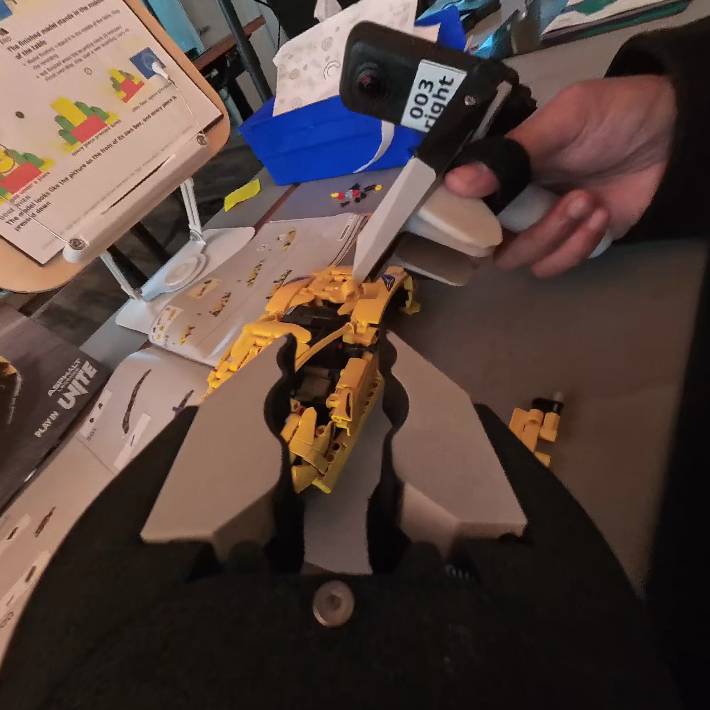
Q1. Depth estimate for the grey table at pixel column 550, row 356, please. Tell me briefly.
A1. Approximately 22.8 centimetres.

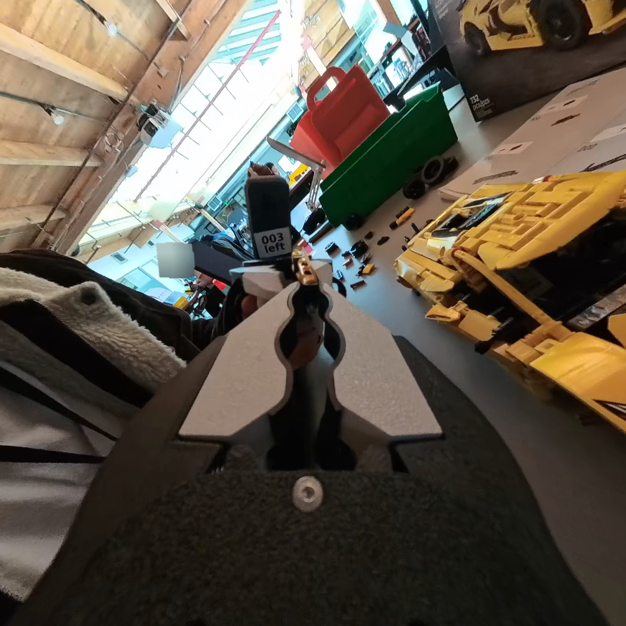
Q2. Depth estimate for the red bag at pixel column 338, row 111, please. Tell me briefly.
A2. Approximately 94.3 centimetres.

